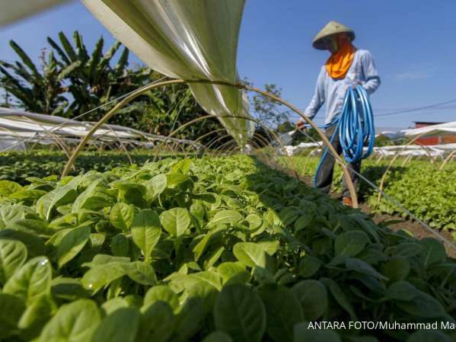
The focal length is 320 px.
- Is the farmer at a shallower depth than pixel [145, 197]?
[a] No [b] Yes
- [a]
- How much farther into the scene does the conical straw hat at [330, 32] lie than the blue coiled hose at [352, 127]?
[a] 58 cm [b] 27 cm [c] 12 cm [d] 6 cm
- [a]
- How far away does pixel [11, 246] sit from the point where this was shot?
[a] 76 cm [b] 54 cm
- [a]
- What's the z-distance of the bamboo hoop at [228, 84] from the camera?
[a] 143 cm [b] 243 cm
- [a]
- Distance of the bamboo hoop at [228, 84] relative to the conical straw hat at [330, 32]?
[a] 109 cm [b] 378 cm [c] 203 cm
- [c]
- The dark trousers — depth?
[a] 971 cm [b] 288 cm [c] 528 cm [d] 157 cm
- [b]
